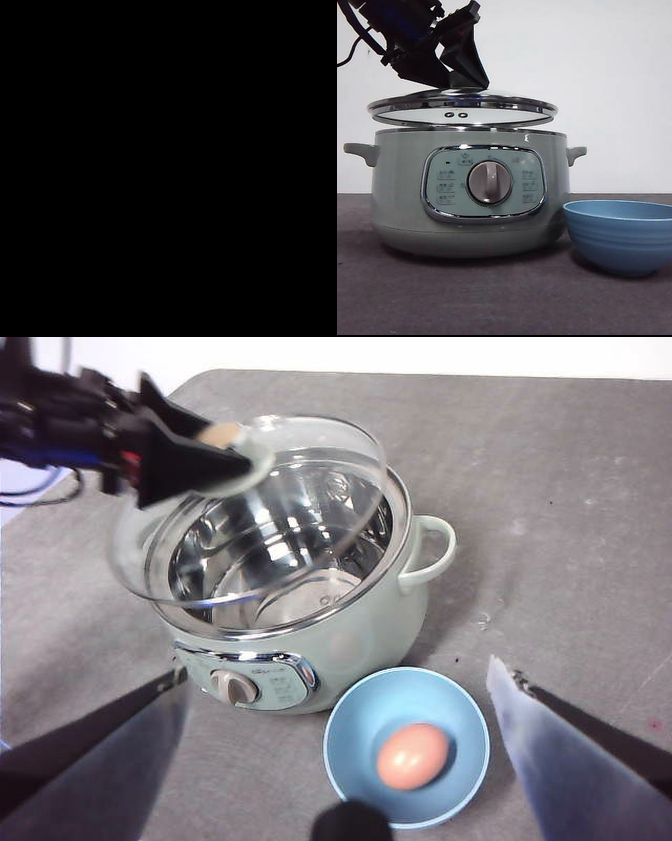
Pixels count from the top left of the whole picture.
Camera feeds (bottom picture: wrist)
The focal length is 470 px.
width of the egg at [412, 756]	58 mm
